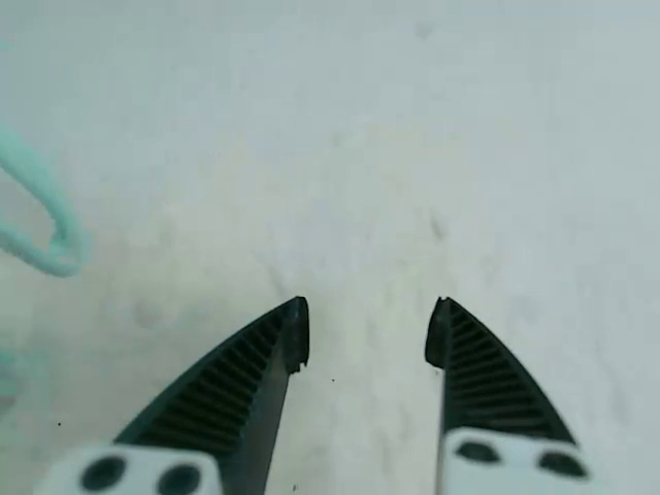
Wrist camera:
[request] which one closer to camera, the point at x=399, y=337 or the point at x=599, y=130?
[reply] The point at x=399, y=337
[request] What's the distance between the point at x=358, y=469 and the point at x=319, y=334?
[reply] About 5.4cm
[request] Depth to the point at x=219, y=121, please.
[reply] About 24.1cm
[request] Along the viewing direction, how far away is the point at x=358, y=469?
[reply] About 17.7cm
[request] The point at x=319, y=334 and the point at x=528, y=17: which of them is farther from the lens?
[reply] The point at x=528, y=17
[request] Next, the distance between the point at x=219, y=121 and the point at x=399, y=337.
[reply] About 14.3cm
